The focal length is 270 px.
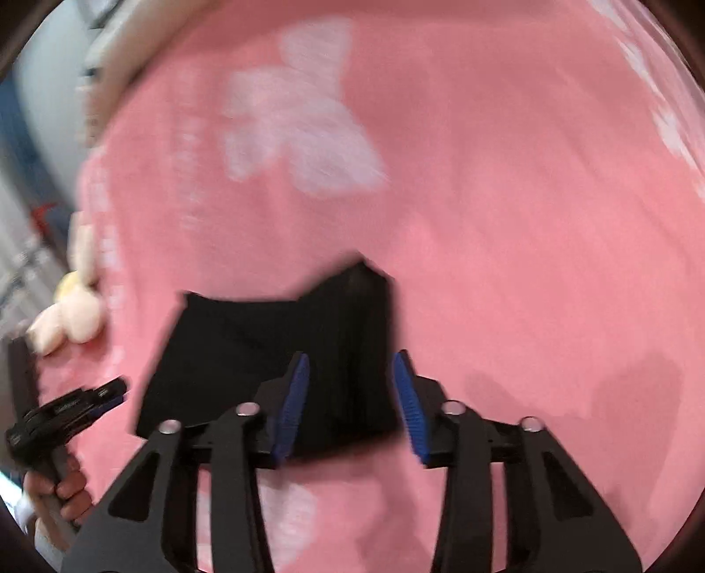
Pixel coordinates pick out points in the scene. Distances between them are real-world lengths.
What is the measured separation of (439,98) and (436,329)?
23.5 centimetres

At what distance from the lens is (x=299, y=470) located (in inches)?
6.83

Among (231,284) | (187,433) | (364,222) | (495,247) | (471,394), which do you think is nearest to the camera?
(187,433)

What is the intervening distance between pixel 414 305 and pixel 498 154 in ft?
0.568

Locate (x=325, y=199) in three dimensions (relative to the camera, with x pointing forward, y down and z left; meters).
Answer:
(0.298, -0.102, 0.028)

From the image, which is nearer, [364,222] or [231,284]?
[364,222]

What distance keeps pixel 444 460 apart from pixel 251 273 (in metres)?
0.323

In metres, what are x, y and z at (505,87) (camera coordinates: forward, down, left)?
(0.195, -0.217, -0.167)

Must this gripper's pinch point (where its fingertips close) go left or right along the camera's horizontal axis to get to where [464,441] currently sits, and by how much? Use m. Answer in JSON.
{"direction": "right", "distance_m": 0.031}

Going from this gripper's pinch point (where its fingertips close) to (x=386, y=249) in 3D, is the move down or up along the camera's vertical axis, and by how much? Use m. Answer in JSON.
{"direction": "up", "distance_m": 0.076}

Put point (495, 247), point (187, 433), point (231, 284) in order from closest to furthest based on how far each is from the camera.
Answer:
point (187, 433) < point (495, 247) < point (231, 284)

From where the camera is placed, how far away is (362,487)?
138 millimetres

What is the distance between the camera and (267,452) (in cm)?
6.4

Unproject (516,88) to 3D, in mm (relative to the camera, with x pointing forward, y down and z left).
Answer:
(191, -216, -180)

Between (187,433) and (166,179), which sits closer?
(187,433)

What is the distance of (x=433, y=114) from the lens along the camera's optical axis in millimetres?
232

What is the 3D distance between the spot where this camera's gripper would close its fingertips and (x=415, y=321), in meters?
0.099

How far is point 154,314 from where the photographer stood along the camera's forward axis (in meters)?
0.402

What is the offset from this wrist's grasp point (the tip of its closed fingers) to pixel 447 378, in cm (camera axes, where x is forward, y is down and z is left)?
(3.3, 2.2, -6.2)

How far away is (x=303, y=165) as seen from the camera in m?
0.297

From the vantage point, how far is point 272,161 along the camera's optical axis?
307 mm

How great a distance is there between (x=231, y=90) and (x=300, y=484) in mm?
476

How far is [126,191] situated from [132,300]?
23.1 centimetres

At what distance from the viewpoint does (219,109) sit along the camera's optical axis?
0.992 ft

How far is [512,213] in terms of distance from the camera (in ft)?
0.686

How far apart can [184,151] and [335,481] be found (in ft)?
1.536

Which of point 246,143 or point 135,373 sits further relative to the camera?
point 135,373
